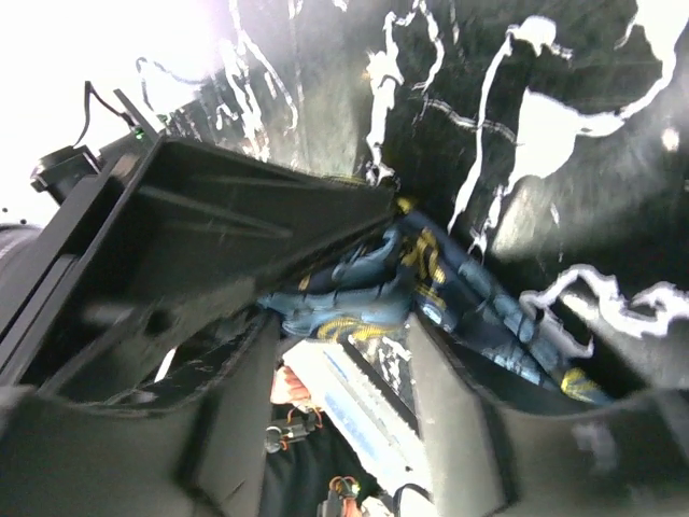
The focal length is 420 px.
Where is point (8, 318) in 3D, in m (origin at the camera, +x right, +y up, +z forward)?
(-0.086, -0.014, 0.106)

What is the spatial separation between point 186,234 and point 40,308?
0.04 meters

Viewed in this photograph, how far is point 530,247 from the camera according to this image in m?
0.11

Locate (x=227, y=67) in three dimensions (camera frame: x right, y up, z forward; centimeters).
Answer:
(-5.8, 9.4, 20.0)

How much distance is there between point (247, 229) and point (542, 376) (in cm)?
9.9

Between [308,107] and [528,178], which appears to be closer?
[528,178]

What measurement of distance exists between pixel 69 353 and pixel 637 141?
0.431 ft

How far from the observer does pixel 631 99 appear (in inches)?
2.65

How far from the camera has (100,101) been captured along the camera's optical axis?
21.86 inches

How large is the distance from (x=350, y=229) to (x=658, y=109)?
84 millimetres

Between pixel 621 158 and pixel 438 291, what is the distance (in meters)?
0.07

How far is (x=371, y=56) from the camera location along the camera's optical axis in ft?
0.37

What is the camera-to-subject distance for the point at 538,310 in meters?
0.12

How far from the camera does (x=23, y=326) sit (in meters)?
0.10

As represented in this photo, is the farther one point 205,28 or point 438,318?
point 205,28

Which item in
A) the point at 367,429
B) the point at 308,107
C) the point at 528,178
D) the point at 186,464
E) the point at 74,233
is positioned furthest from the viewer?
the point at 367,429

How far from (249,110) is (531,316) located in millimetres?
165

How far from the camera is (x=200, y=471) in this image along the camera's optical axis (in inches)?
2.56

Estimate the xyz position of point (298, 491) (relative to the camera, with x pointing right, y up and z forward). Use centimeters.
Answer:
(-11.3, -51.4, 94.1)

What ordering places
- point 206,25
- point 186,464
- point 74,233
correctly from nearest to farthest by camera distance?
point 186,464 < point 74,233 < point 206,25

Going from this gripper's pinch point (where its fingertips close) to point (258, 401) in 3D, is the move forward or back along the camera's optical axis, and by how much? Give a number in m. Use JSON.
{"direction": "back", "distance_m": 0.044}

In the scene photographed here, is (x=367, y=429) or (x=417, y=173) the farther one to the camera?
(x=367, y=429)

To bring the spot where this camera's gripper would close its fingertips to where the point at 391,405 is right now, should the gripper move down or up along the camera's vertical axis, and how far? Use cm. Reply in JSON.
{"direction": "down", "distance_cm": 9.6}

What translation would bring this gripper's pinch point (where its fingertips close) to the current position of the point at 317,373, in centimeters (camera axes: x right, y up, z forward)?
(-4.3, -13.5, 44.2)

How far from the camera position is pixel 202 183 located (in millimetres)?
140

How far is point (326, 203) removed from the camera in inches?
5.47

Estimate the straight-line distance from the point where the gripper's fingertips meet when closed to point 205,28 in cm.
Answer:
15.2
